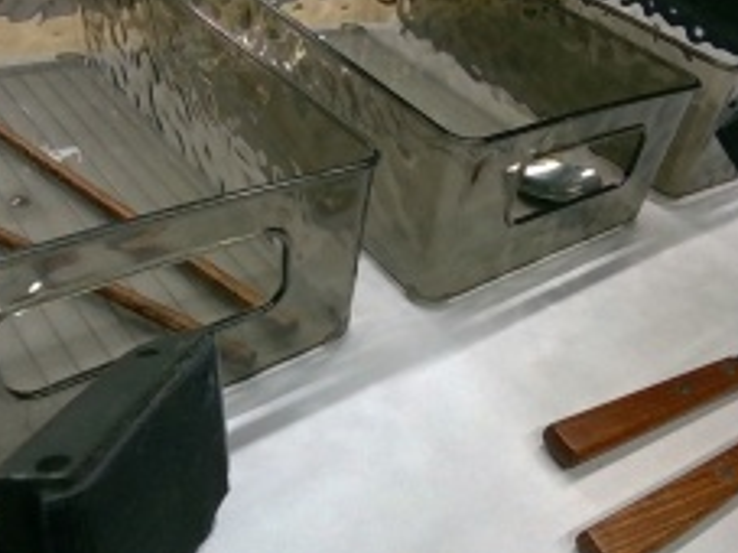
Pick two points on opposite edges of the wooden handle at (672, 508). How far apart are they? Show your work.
Real size ≈ 1.5 cm
Opposite edges: (660, 487), (685, 532)
Size in pixels = √((685 − 660)² + (532 − 487)²) = 51 px
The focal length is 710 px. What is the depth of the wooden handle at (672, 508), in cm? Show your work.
Distance = focal length × real size ÷ size in pixels = 710 × 1.5 ÷ 51 = 20.9 cm
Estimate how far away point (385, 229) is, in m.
0.28
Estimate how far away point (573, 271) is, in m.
0.32
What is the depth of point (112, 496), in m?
0.07
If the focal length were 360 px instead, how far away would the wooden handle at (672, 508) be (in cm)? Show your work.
Distance = focal length × real size ÷ size in pixels = 360 × 1.5 ÷ 51 = 10.6 cm
